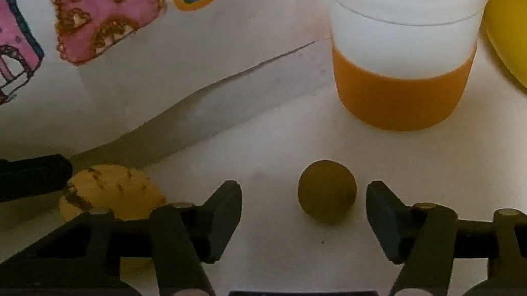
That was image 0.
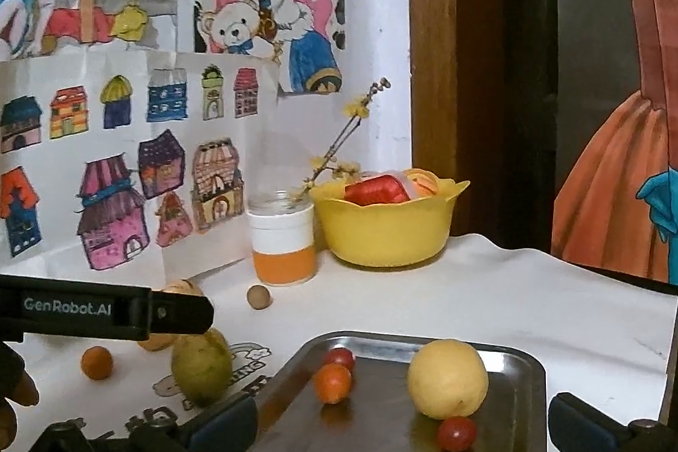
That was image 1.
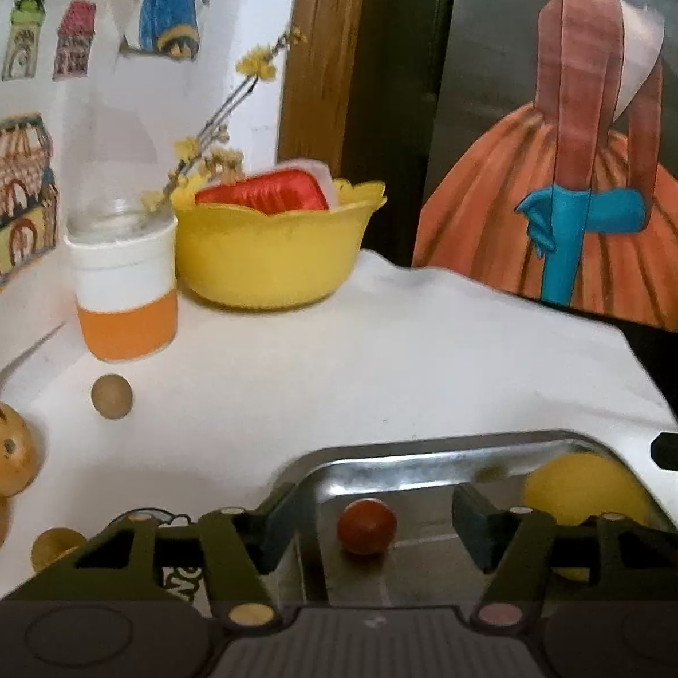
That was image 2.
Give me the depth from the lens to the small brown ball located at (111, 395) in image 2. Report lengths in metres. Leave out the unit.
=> 0.214
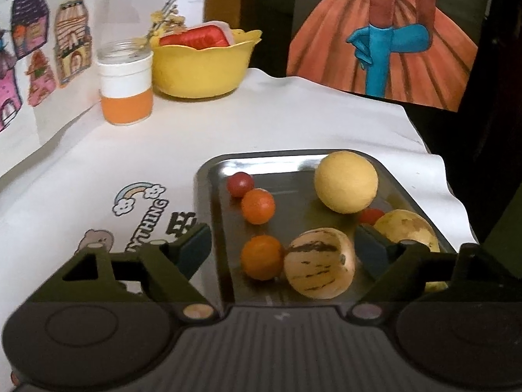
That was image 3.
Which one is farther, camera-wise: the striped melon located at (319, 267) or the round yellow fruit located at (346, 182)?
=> round yellow fruit
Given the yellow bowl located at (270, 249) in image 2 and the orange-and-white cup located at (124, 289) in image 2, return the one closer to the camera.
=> orange-and-white cup
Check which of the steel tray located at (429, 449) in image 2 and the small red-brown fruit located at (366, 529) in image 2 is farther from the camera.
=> steel tray
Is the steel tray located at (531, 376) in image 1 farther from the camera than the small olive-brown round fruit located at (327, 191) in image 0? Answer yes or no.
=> yes
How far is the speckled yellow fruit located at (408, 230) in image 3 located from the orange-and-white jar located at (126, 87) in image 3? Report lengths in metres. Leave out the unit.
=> 0.359
